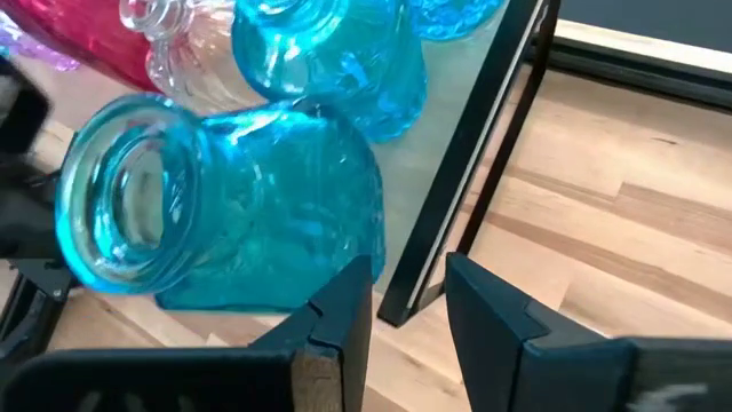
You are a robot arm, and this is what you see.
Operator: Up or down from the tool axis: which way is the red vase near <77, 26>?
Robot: You'd move up.
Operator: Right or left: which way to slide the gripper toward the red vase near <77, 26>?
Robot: Left!
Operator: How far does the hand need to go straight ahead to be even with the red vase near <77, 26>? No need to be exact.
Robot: 5 in or so.
